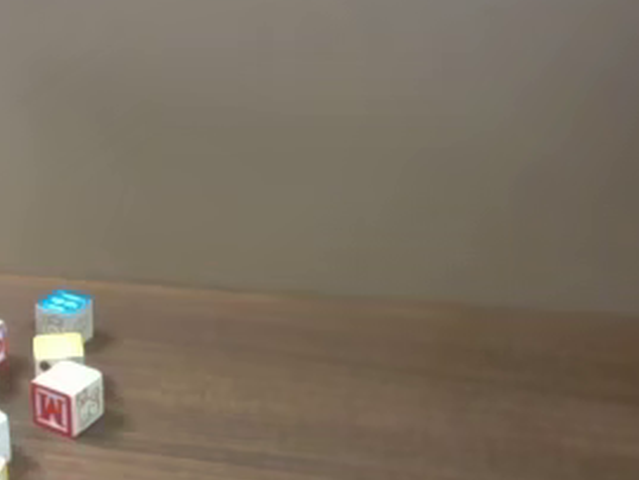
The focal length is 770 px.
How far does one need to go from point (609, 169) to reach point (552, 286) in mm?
97

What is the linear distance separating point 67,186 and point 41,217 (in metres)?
0.037

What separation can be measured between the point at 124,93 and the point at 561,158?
1.076ft

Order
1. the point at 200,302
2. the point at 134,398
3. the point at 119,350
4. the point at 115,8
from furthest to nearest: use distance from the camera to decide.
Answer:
the point at 200,302
the point at 115,8
the point at 119,350
the point at 134,398

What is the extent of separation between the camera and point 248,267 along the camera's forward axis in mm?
642

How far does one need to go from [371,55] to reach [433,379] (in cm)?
23.4

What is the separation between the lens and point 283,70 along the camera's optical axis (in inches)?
23.17

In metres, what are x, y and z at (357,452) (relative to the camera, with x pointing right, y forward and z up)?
(0.020, 0.441, -0.120)

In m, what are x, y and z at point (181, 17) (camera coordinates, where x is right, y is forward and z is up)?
(-0.102, 0.572, 0.163)

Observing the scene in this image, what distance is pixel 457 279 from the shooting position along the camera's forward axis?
65.2 centimetres

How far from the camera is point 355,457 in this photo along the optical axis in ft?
1.437

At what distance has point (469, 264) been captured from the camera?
0.648 metres

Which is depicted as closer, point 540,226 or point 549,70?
point 549,70

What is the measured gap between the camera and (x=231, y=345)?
54.6 centimetres

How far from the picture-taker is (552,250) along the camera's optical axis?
64.6 cm

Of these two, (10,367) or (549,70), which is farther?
(549,70)

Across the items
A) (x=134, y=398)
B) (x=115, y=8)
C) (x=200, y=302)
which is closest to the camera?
(x=134, y=398)

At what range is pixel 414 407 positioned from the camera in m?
0.496

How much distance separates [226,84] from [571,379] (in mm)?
318

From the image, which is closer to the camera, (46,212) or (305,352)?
(305,352)

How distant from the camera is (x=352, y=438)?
1.495 feet

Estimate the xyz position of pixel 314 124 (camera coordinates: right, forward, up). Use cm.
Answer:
(-0.7, 60.4, 8.6)

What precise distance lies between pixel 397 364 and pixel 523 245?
16.2 centimetres
